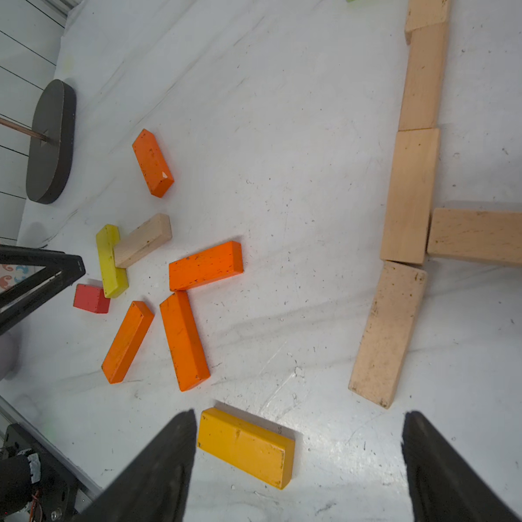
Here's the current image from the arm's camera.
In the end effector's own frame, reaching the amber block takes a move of 42mm left, 141mm down and 86mm forward.
